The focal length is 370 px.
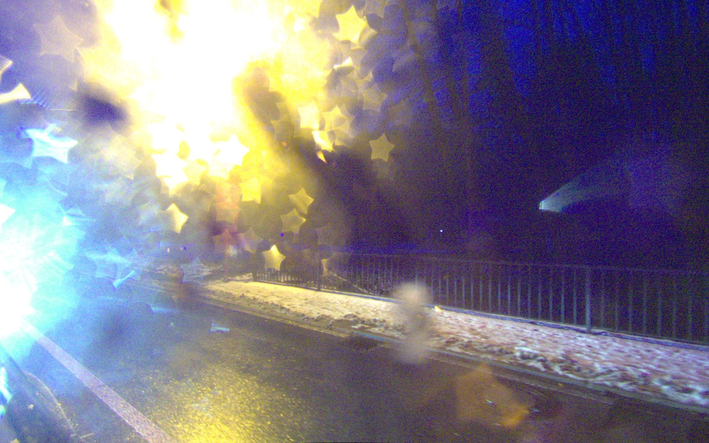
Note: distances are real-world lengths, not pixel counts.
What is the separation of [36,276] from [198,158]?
692 cm

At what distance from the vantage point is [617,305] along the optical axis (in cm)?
1822

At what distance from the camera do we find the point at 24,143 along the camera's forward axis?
40219 millimetres

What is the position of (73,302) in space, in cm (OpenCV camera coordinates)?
(-587, 171, 784)

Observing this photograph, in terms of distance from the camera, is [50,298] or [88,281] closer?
[50,298]

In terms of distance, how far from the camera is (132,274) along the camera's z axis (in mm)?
13284

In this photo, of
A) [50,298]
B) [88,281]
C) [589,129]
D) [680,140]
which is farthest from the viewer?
[589,129]

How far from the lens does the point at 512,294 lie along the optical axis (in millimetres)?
15938

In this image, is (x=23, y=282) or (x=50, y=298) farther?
(x=23, y=282)

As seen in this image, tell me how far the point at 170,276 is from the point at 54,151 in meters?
37.2

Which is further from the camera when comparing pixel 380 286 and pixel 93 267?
pixel 93 267

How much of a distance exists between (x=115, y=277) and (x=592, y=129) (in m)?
22.6

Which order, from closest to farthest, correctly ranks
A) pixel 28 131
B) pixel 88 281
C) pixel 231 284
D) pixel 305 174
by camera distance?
pixel 231 284 < pixel 88 281 < pixel 305 174 < pixel 28 131

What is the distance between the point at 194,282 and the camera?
11.4m

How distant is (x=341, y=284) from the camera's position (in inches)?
480

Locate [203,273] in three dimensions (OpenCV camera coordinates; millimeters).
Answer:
(-5142, 1846, 13040)

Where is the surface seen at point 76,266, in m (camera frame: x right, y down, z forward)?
(-12.23, 2.02, 16.57)

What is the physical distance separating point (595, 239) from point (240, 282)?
24646 mm

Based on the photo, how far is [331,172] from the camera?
19.8 metres

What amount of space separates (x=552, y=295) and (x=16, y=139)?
183 ft

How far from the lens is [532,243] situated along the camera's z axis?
2243 cm

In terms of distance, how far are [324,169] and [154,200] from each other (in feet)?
152

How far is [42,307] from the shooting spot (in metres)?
7.25
